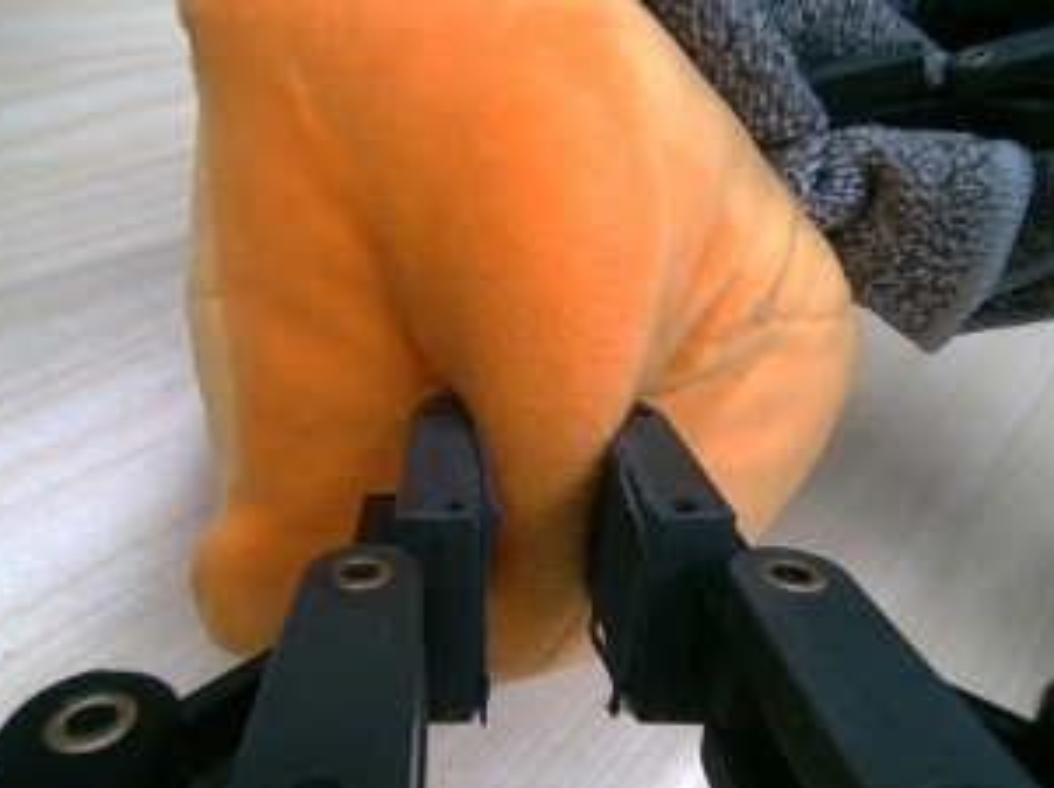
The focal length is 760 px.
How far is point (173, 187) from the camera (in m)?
0.20
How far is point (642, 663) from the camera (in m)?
0.08
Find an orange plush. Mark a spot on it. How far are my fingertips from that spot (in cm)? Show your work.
Where the fingertips would meet: at (530, 471), depth ≈ 11.4 cm
Orange plush: at (505, 229), depth ≈ 8.4 cm
Ahead = object depth - fingertip depth = 8.4 - 11.4 = -3.0 cm
Right of the fingertips ≈ -0.5 cm
Down from the fingertips ≈ -2.9 cm
Total distance = √(ahead² + right² + down²) = √((-3.0)² + (-0.5)² + (-2.9)²) = 4.2 cm
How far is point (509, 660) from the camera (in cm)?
10.2
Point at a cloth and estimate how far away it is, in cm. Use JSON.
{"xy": [933, 204], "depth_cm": 14.2}
